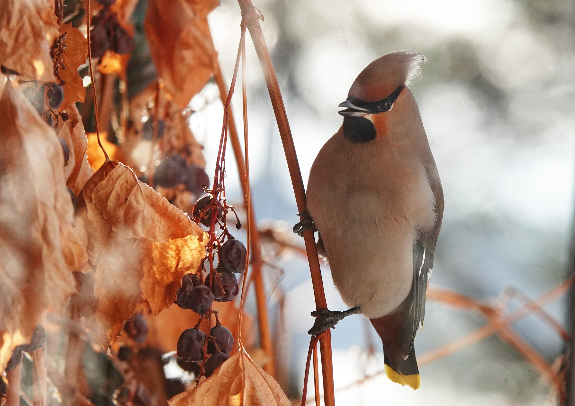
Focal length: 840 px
From this vantage point, how far off is the bird at column 379, row 209?
A: 8.9 inches
B: 18.8 inches
B
will need to grip the bird at column 379, row 209, how wide is it
A: 13.0 inches
B: 3.2 inches
C: 1.6 inches
D: 6.4 inches
B
Work out how long the bird at column 379, row 209 is.
A: 12.6 inches
B: 7.4 inches
C: 21.5 inches
B
